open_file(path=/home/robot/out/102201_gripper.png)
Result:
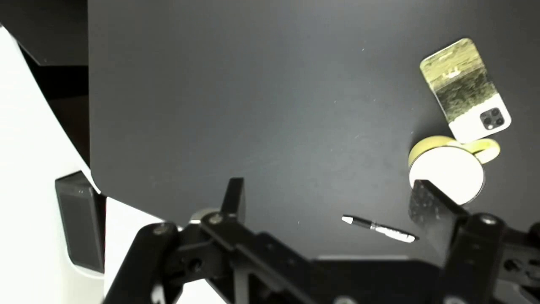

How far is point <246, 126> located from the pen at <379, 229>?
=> 31.9 cm.
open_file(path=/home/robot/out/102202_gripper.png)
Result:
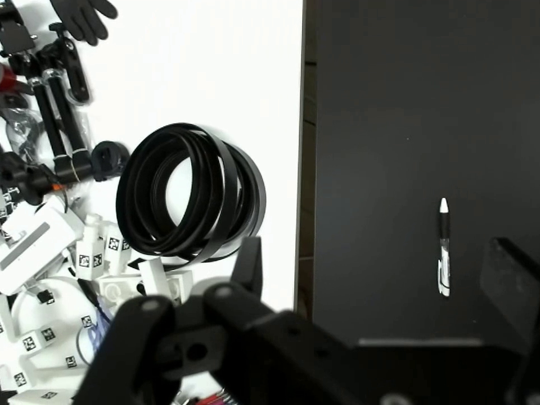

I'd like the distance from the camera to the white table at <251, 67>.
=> 63.5 cm.
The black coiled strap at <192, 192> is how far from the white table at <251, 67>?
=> 21.3 cm.
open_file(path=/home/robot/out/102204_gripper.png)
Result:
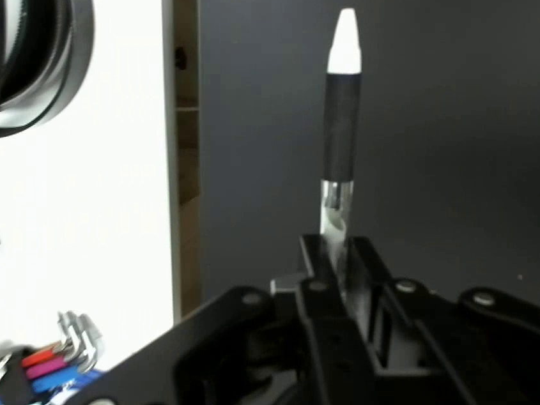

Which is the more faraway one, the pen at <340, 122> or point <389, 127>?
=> Point <389, 127>.
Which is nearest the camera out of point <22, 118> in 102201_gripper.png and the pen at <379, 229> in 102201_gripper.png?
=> The pen at <379, 229> in 102201_gripper.png.
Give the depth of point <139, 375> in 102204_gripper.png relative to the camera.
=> 9.1 cm.
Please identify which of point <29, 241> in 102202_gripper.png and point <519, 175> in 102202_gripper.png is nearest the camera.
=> Point <519, 175> in 102202_gripper.png.
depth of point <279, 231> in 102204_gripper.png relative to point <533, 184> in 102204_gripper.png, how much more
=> 5.3 cm.
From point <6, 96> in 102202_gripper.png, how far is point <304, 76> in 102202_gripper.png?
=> 52.4 cm.
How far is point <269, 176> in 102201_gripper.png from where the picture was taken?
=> 62.4 cm.
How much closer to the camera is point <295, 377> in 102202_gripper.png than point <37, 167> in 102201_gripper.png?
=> 116.7 cm.
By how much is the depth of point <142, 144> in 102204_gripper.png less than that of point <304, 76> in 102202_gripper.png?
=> 25.1 cm.
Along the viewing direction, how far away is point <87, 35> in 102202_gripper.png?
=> 72.1 cm.
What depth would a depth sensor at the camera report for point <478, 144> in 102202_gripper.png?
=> 51.3 cm.
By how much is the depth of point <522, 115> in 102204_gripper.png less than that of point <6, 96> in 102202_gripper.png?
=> 47.6 cm.
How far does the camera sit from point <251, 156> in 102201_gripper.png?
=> 62.3 cm.
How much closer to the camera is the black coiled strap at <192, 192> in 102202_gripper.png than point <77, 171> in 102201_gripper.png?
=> 79.7 cm.
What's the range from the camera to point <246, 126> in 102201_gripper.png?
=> 60.6 cm.
